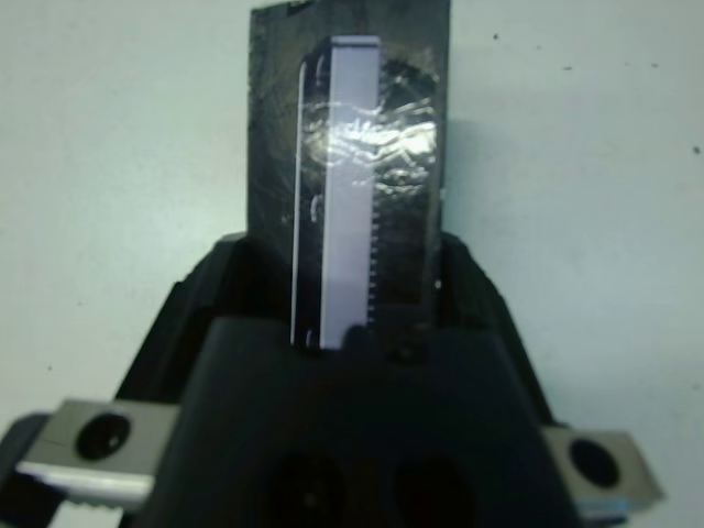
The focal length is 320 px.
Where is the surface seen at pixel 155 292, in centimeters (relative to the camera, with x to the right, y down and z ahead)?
(-10.5, 1.6, 19.3)

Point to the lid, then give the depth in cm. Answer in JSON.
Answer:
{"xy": [349, 187], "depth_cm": 8.5}

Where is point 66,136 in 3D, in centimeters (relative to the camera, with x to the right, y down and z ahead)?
(-17.4, -8.4, 20.9)

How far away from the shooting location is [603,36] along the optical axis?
161mm

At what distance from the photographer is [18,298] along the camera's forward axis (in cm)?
20.5

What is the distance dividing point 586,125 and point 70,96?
0.308 meters

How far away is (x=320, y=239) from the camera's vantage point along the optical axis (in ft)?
0.285

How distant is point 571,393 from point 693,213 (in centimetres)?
10.6

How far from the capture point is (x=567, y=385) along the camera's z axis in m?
0.156

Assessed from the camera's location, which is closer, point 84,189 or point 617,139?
point 617,139

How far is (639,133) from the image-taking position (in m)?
0.156

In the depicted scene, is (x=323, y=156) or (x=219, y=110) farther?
(x=219, y=110)

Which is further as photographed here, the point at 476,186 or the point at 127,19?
the point at 127,19

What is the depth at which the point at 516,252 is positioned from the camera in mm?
162

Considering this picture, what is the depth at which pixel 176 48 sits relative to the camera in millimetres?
207

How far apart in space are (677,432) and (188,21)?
35.6 centimetres

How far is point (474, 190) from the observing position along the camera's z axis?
0.545ft

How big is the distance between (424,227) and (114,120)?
221 mm
